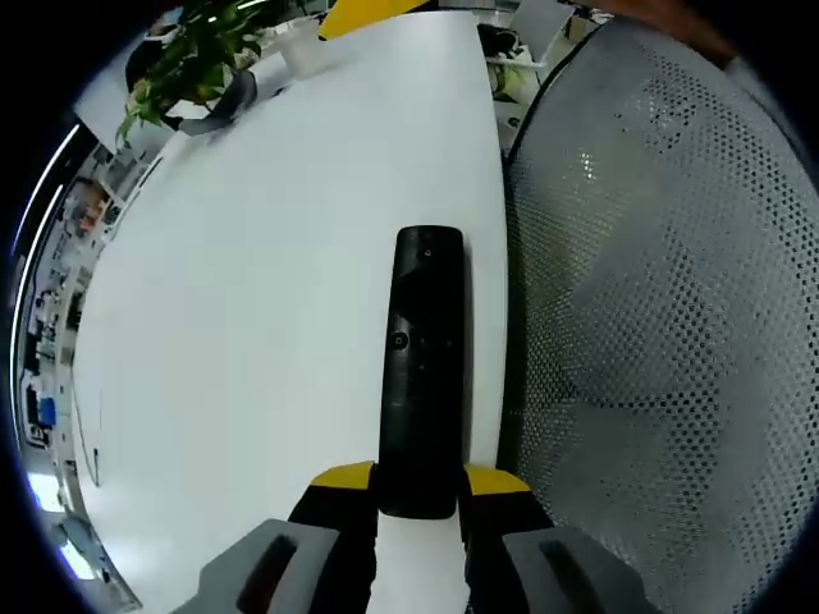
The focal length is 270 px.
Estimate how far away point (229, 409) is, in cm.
14.7
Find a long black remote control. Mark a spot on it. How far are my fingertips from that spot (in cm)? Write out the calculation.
Where the fingertips would meet: at (418, 434), depth ≈ 12.4 cm
Long black remote control: at (419, 470), depth ≈ 10.7 cm
Ahead = object depth − fingertip depth = 10.7 − 12.4 = -1.7 cm
Right of the fingertips ≈ 0.1 cm
Down from the fingertips ≈ 1.0 cm
Total distance = √(ahead² + right² + down²) = √((-1.7)² + 0.1² + 1.0²) = 2.0 cm
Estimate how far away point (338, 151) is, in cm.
19.9
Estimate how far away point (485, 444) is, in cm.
12.5
